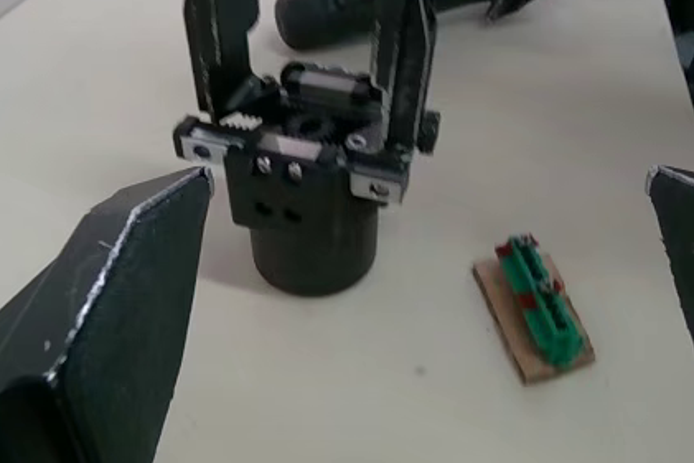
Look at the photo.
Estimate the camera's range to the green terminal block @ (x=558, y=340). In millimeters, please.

206 millimeters

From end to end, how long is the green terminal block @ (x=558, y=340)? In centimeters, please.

5 centimeters

